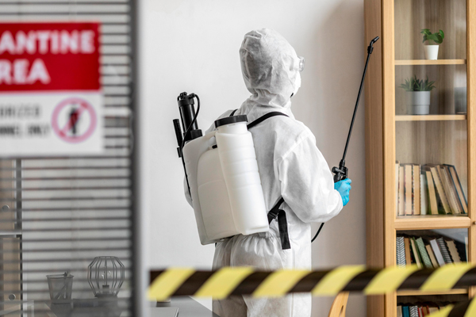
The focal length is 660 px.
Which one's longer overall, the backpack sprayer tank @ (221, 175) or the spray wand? spray wand
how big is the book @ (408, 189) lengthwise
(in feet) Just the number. 0.8
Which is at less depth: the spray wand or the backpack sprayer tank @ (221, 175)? backpack sprayer tank
